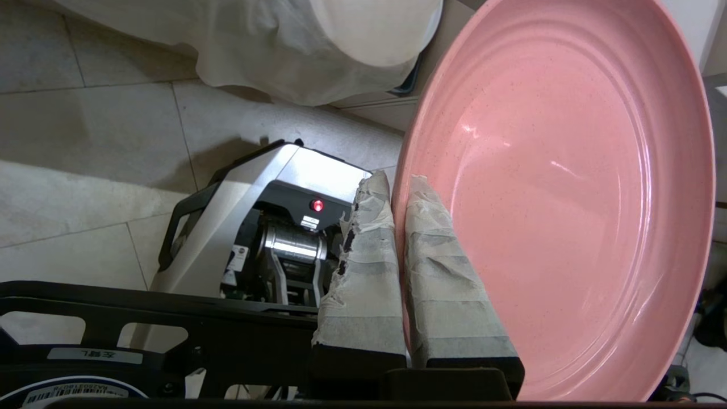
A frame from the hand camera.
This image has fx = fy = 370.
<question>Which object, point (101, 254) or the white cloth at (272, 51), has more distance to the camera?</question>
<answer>Point (101, 254).</answer>
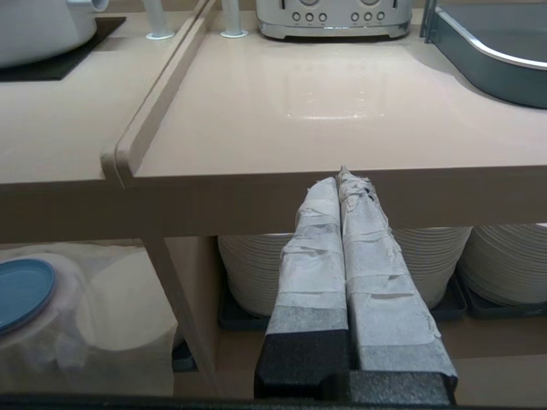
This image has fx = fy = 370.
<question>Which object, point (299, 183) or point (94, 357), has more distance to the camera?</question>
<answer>Point (94, 357).</answer>
